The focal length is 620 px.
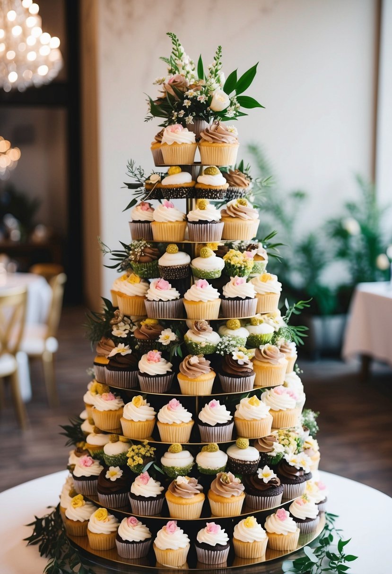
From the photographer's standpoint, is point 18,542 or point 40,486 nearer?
point 18,542

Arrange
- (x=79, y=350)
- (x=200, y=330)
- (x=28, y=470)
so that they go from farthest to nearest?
(x=79, y=350) → (x=28, y=470) → (x=200, y=330)

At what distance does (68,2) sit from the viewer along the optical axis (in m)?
8.96

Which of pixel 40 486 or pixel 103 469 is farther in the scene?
pixel 40 486

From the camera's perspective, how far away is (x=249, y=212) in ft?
7.31

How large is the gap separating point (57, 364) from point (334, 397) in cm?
275

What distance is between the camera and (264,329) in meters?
2.25

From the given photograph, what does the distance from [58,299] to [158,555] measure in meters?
3.25

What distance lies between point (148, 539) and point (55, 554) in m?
0.33

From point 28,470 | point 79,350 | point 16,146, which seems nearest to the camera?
point 28,470

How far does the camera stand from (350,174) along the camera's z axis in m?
7.25

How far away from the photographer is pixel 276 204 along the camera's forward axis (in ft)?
21.5

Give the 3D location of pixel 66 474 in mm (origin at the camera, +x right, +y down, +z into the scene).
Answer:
(-594, 866, 2877)

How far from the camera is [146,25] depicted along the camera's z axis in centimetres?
672

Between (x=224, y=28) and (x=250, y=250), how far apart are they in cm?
528

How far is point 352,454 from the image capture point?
160 inches

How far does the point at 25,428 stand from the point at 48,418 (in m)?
0.24

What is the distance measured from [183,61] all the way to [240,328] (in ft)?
3.17

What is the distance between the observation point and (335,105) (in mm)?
7141

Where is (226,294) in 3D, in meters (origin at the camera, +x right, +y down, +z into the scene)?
(0.10, 0.03, 2.16)

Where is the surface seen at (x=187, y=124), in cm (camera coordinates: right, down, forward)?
(-3, -58, 222)

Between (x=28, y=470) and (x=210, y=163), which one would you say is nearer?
(x=210, y=163)

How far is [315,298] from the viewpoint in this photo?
20.5ft
